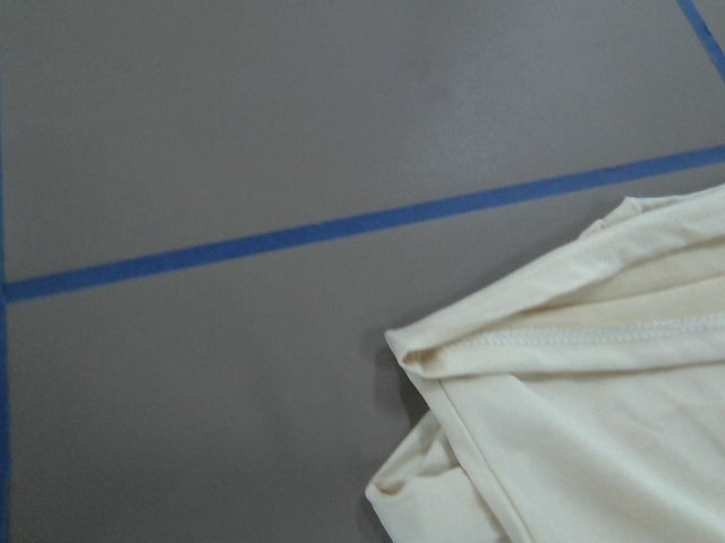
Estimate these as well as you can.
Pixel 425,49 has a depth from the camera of 295 mm.
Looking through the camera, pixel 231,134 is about 268 mm away.
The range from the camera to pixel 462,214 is 262 mm.
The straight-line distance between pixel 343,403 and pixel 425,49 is 199 mm.
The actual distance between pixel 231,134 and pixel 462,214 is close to 124 mm.
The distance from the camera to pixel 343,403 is 227 mm.
